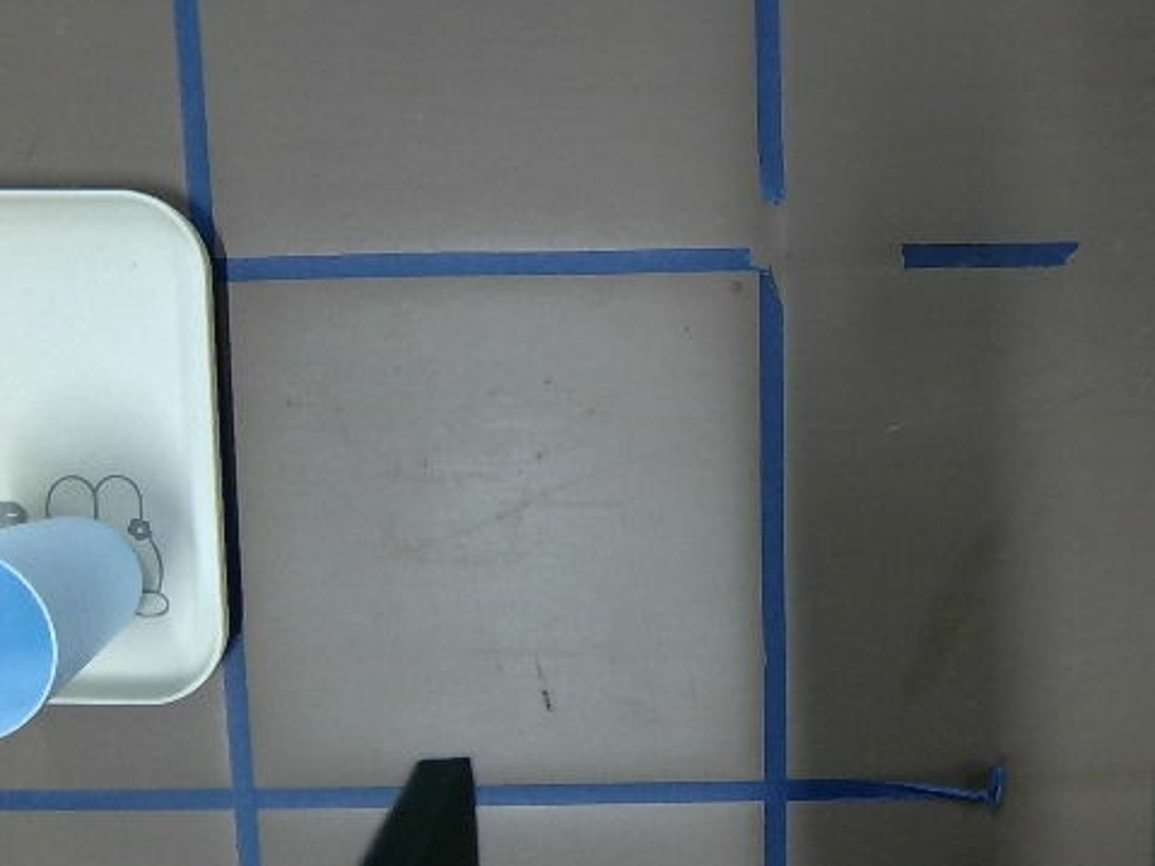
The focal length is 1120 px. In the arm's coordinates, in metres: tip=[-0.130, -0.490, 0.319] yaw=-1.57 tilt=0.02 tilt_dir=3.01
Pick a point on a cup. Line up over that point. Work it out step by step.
Cup: at (47, 589)
Where the gripper would land: (767, 404)
Error right in the image ≈ -0.270 m
Error up in the image ≈ -0.054 m
Image right, in the arm's axes = (cos(yaw), sin(yaw)) = (cos(-1.57), sin(-1.57)) = (0.001, -1.000)
Image up, in the arm's axes = (-sin(yaw), cos(yaw)) = (1.000, 0.001)
Move = error right × image right + error up × image up = -0.270 × (0.001, -1.000) + (-0.054) × (1.000, 0.001) = (-0.054, 0.270) m
Target = tip + move = (-0.130, -0.490) + (-0.054, 0.270) = (-0.184, -0.220) m
Length of the move = √((-0.054)² + 0.270²) = 0.275 m
Already lined up (within 0.02 m)? 0.275 ≥ 0.02, so no
